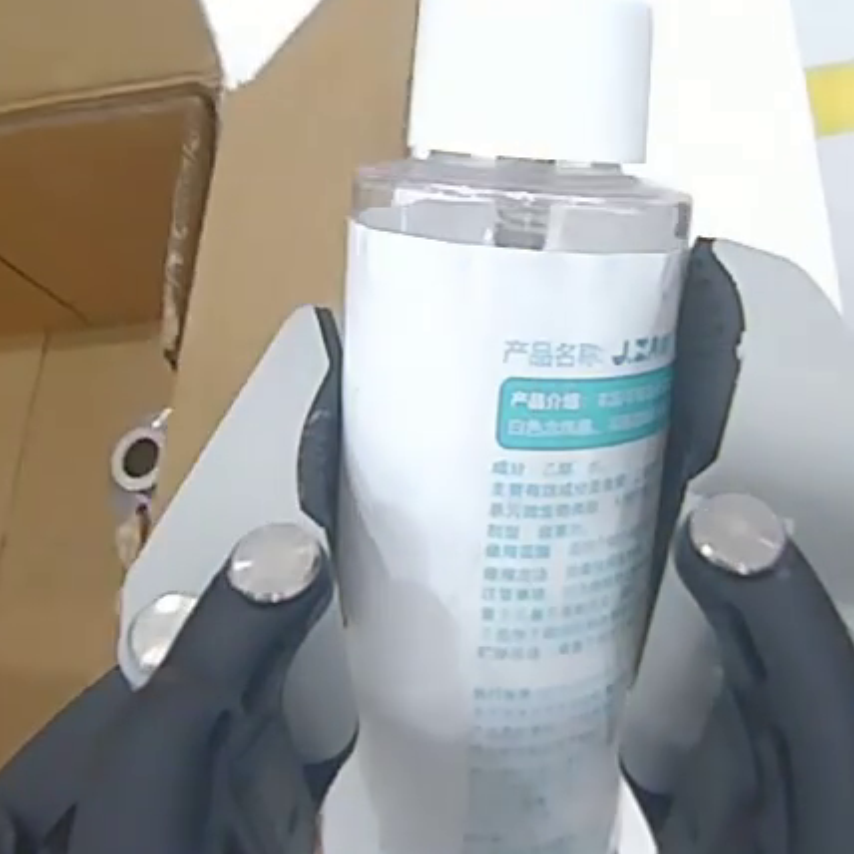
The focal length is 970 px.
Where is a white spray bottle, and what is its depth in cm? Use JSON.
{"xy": [511, 260], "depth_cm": 9.9}
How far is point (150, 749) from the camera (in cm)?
7.2
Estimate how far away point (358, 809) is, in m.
0.12
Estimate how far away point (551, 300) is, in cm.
10.0
